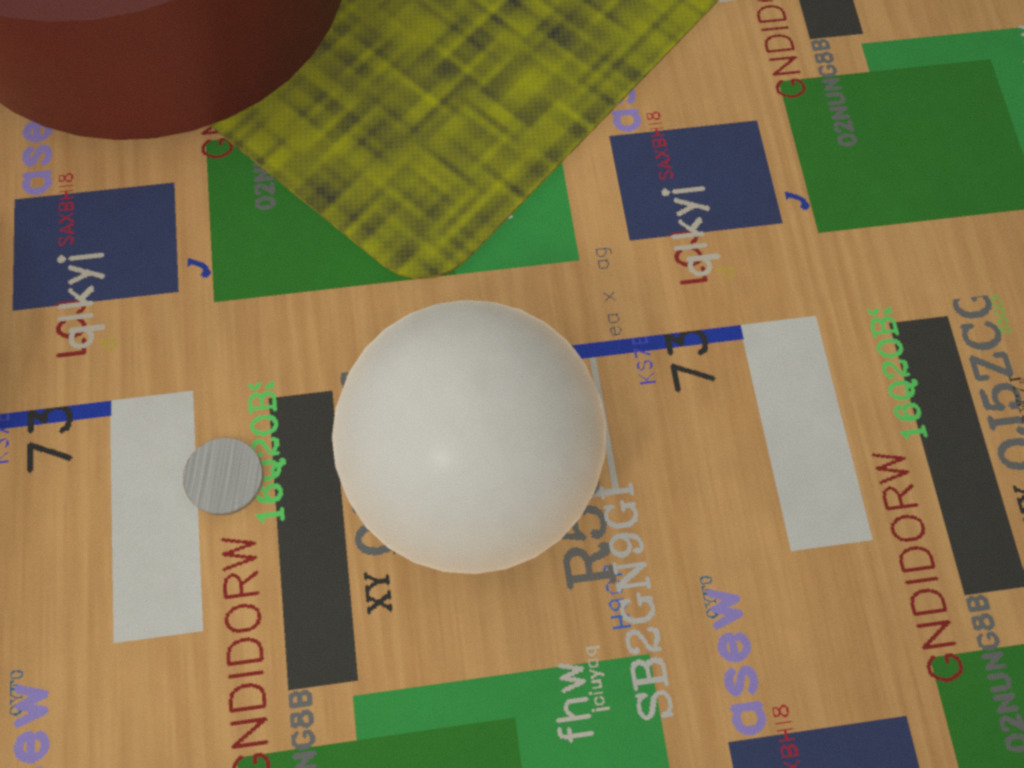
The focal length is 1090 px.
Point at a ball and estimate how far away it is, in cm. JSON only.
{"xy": [469, 437], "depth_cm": 20.4}
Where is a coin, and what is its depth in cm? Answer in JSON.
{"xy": [223, 476], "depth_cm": 25.6}
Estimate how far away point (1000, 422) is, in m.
0.268
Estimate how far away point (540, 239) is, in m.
0.282
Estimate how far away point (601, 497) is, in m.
0.259
